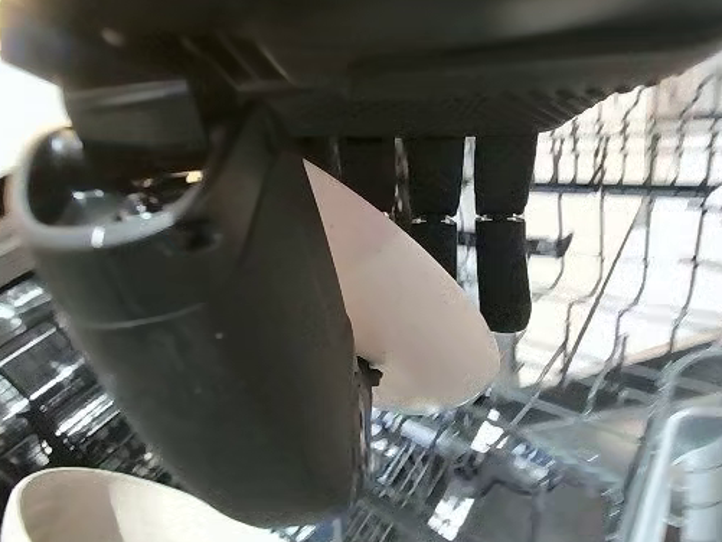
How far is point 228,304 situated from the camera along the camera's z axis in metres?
0.06

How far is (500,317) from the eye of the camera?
0.13 meters

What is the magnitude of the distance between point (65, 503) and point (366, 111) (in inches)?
10.03

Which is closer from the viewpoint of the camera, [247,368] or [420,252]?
[247,368]

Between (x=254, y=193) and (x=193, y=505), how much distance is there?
0.27 metres

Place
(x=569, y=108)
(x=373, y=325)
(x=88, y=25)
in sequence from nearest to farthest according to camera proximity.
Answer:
(x=88, y=25) < (x=569, y=108) < (x=373, y=325)

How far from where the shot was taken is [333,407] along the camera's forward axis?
0.239 feet

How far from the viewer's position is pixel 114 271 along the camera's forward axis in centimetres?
5.0

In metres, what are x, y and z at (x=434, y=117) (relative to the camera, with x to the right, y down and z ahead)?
(0.011, -0.023, 0.067)

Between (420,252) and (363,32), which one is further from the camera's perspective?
(420,252)

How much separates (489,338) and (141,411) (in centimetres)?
7.6

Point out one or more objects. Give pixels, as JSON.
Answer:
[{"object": "plate", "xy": [417, 316]}]

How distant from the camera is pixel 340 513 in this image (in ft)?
0.28

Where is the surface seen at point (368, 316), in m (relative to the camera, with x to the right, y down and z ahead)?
(0.002, 0.010, 0.095)

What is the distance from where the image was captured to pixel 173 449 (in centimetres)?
6.8

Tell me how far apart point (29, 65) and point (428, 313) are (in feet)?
0.25

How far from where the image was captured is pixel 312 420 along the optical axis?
2.77 inches

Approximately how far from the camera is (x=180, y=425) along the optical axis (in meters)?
0.06
